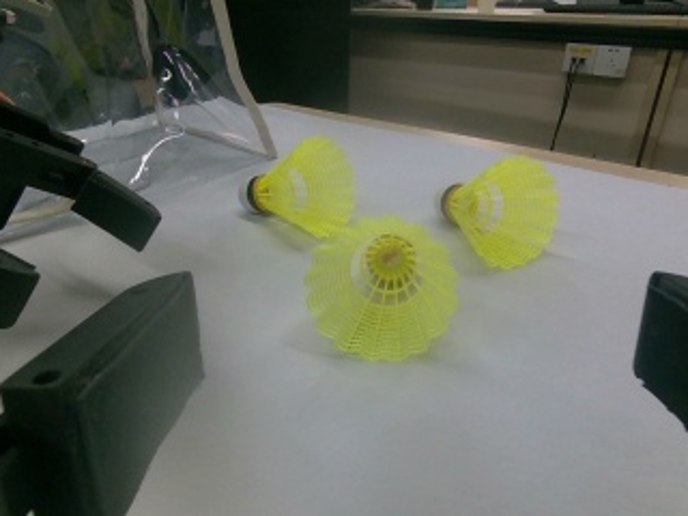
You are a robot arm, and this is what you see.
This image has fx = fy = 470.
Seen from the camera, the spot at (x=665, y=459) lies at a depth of 15.5 centimetres.
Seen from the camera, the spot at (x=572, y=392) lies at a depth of 18.4 centimetres.
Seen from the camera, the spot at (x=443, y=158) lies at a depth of 43.7 centimetres.
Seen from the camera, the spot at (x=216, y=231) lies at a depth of 32.6 centimetres.
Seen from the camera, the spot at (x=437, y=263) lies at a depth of 20.3 centimetres.
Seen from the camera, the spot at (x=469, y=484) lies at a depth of 15.2 centimetres.
